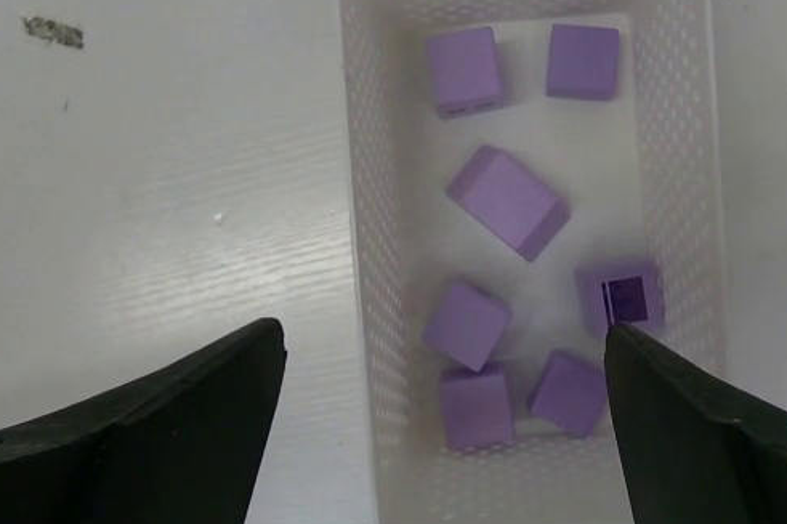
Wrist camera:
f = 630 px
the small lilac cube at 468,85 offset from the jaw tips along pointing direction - 148 millimeters
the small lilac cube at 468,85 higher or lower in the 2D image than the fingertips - higher
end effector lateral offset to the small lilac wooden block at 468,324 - right 6 millimeters
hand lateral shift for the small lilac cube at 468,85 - right 6 millimeters
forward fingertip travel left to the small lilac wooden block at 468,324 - 71 millimeters
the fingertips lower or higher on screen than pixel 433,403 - higher
